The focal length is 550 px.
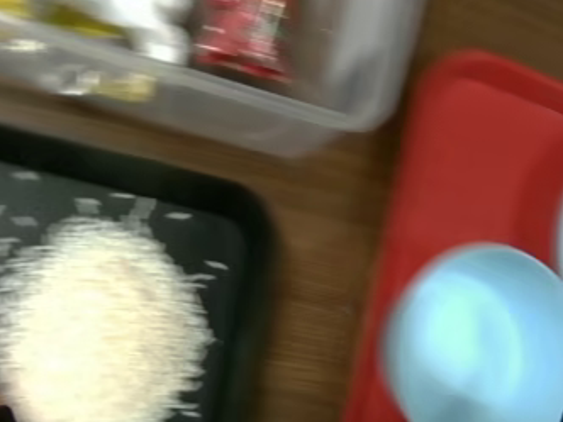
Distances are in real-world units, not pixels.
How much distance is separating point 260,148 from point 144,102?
6.7 centimetres

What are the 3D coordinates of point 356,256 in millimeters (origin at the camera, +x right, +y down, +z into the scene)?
(45, 28, 328)

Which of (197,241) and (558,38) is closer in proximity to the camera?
(197,241)

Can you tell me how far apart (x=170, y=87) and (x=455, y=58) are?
208 mm

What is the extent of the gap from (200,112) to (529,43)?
25.5 centimetres

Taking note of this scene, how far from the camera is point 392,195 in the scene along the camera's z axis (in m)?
0.34

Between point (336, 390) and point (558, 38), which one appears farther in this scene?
point (558, 38)

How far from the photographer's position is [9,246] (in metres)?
0.28

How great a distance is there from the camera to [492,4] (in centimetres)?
38.7

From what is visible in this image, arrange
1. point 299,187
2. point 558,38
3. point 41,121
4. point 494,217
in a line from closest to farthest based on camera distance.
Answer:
point 41,121
point 299,187
point 494,217
point 558,38

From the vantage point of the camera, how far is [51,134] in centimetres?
29.6

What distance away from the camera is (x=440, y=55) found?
1.210 ft

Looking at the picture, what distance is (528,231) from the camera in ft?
1.18

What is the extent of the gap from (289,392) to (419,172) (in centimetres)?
15.7

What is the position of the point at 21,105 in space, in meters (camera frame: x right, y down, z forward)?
(-0.137, -0.055, 0.296)

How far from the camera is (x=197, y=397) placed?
0.29 m

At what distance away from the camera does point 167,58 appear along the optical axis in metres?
0.29

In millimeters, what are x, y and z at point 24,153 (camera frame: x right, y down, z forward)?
(-128, -29, 279)

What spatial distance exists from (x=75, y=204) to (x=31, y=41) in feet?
0.33

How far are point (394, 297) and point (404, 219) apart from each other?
0.160 ft

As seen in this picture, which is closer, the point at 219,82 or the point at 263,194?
the point at 219,82

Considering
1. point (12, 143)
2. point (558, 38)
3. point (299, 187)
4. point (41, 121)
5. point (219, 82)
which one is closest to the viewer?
point (219, 82)

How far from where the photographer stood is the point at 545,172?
37.0 cm
